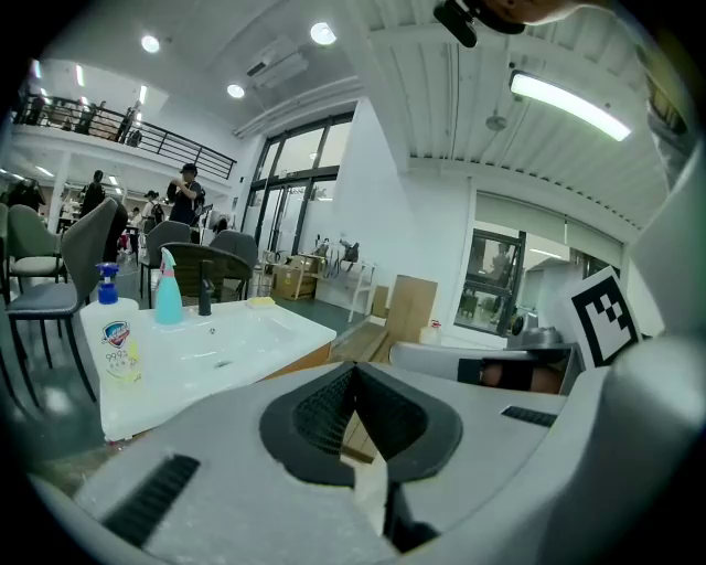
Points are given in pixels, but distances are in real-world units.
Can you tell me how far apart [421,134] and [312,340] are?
260.3 centimetres

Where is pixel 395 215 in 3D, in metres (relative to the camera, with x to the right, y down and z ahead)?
(0.669, -0.989, 2.470)

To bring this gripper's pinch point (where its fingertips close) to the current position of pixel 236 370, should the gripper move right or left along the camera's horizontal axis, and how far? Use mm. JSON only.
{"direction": "left", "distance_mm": 243}

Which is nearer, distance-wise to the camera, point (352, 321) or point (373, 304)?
point (352, 321)

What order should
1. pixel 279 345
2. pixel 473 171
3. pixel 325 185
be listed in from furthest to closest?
pixel 325 185, pixel 473 171, pixel 279 345

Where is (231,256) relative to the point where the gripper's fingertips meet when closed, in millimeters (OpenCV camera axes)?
(-577, -158, 567)

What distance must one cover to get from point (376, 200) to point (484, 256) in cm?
193.7

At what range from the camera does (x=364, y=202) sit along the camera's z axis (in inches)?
105.14

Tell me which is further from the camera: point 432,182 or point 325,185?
point 325,185

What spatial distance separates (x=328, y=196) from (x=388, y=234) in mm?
1707

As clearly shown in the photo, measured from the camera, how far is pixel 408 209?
7.837 ft

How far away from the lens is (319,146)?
11.048 ft

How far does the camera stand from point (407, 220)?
239.7cm

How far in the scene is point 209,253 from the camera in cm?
59.6

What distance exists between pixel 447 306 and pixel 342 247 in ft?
5.53

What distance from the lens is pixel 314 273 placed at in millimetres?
2747

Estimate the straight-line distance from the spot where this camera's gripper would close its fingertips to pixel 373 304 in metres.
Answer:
2.48

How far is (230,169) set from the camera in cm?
421.9

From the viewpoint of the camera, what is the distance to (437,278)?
223.8 centimetres

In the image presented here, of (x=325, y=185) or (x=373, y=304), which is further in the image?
(x=325, y=185)

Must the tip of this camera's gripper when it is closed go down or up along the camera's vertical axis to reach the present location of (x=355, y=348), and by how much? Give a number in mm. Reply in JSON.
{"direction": "down", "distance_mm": 636}

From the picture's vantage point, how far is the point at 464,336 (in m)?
2.07

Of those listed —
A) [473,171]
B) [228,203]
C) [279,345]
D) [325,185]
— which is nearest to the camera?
[279,345]

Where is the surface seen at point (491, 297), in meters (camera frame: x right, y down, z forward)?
(2.138, 0.286, 2.126)

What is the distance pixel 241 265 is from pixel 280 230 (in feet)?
11.42

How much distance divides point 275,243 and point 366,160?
280.0 cm

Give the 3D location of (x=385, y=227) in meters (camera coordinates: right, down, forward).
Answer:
(0.518, -0.805, 2.533)
